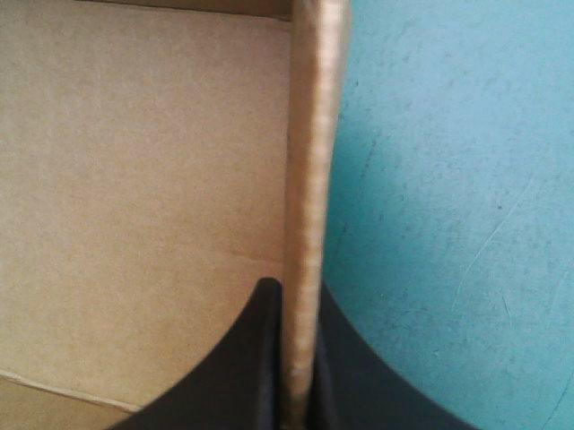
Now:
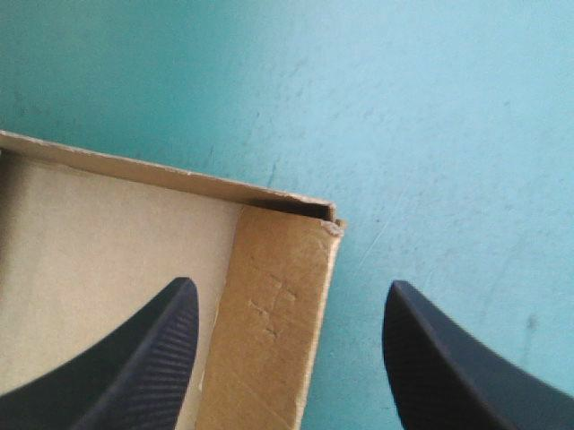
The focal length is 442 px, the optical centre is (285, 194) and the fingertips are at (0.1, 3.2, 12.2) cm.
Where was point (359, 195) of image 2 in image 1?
[477, 177]
